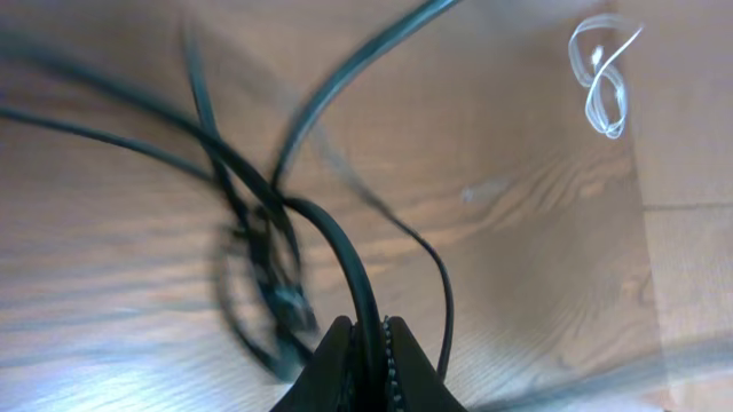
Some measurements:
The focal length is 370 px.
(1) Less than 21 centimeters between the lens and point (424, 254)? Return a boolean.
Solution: False
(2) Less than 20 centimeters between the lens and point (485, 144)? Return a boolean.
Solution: False
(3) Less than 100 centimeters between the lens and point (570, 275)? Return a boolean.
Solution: True
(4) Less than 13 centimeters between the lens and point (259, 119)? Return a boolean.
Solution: False
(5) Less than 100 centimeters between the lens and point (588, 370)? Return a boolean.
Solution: True
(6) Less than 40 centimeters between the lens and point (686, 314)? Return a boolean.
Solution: False
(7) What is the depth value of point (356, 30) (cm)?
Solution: Approx. 30.6 centimeters
